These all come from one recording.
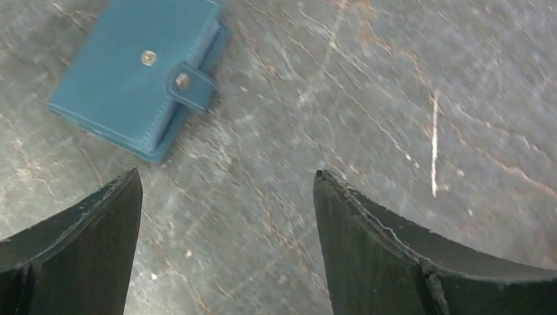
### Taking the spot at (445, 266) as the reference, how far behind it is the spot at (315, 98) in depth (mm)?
Roughly 214 millimetres.

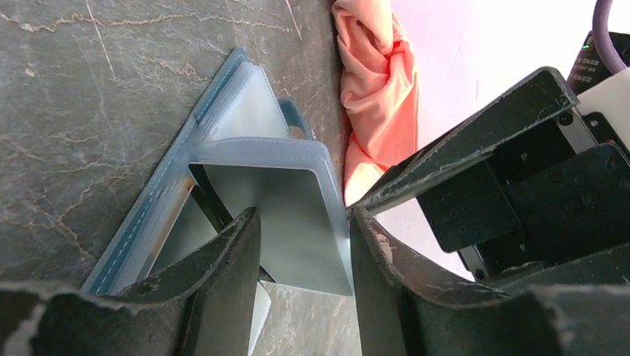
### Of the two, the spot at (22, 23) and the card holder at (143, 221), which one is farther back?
The card holder at (143, 221).

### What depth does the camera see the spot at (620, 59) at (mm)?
Roughly 197 millimetres.

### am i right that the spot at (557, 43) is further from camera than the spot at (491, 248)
Yes.

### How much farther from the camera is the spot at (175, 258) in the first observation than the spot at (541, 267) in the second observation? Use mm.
96 millimetres.

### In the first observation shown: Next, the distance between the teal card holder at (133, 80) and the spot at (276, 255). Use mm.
Roughly 135 millimetres.

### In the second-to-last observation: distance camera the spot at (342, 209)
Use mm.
Roughly 114 millimetres.

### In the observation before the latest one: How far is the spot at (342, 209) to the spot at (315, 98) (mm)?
Roughly 182 millimetres.

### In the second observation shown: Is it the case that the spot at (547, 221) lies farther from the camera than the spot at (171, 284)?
Yes.

